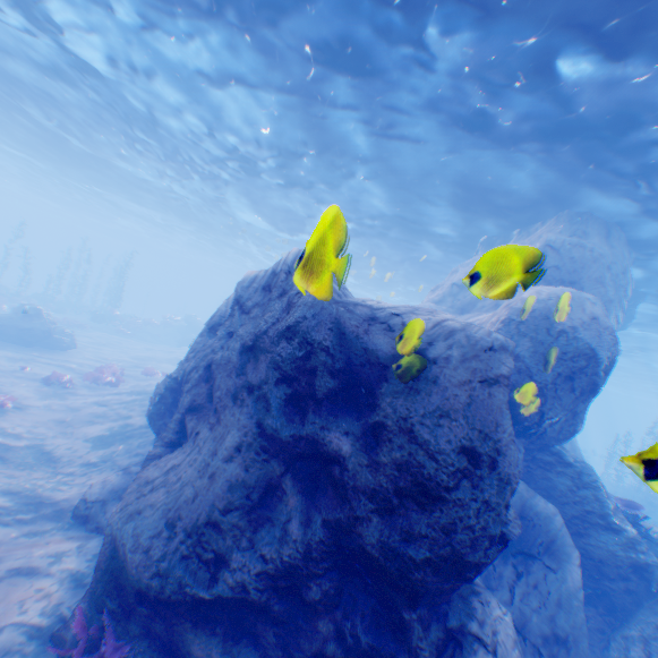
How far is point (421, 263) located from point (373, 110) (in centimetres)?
1533

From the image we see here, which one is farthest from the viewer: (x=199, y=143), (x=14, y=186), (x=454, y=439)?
(x=14, y=186)

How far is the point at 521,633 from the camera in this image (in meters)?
6.45

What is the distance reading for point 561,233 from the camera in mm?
12431

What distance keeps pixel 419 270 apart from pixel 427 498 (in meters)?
24.6

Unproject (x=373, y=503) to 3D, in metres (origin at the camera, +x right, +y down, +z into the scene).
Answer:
(0.56, 2.24, 4.65)

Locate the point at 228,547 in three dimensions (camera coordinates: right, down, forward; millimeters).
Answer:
(-1394, 3017, 4965)

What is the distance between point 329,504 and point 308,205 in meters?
18.9

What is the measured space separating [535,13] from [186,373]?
1017cm

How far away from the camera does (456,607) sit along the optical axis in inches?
194

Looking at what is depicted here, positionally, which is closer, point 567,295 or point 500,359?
point 500,359

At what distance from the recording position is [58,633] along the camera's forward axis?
512 cm

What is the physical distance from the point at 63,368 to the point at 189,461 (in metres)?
17.0

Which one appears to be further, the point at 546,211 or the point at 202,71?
the point at 546,211

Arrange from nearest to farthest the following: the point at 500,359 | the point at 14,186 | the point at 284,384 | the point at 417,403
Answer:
the point at 417,403
the point at 500,359
the point at 284,384
the point at 14,186

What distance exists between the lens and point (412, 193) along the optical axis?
1574cm

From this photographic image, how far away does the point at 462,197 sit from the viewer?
14796 millimetres

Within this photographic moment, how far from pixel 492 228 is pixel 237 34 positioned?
12.5m

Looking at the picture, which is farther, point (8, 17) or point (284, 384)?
point (8, 17)

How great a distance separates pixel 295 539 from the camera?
16.3 ft

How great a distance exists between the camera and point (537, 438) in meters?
8.71

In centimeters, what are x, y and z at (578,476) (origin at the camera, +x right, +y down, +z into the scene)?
(601, 356, 882)

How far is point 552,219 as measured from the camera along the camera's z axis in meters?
14.1
